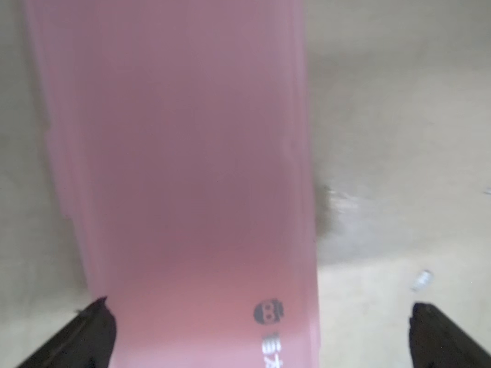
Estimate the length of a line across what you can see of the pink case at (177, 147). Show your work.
Physical size ≈ 8.3 cm
Edges: (50, 155), (308, 140)
Size in the image = √((308 - 50)² + (155 - 140)²) = 258 px
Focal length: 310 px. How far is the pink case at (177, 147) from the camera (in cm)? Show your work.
Distance = focal length × physical size / size in the image = 310 × 8.3 / 258 = 10.0 cm
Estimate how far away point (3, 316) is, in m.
0.105
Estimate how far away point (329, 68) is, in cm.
10.8
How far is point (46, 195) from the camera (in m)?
0.100
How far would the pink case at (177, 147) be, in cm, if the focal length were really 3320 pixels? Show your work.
Distance = focal length × physical size / size in the image = 3320 × 8.3 / 258 = 106.8 cm
